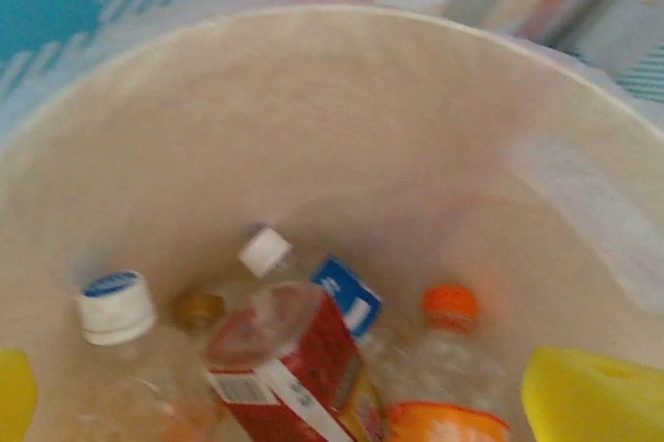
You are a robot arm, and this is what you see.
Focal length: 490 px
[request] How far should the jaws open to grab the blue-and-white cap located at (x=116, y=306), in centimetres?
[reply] 3.0 cm, roughly.
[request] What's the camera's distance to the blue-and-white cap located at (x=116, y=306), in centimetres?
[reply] 20.7 cm, roughly.
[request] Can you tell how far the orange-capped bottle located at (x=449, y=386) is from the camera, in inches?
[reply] About 9.7 in.
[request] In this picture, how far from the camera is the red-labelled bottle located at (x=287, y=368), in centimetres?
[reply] The camera is 22.0 cm from the red-labelled bottle located at (x=287, y=368).
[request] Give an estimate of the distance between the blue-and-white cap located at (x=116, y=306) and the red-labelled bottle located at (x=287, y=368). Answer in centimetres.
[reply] I get 8.1 cm.
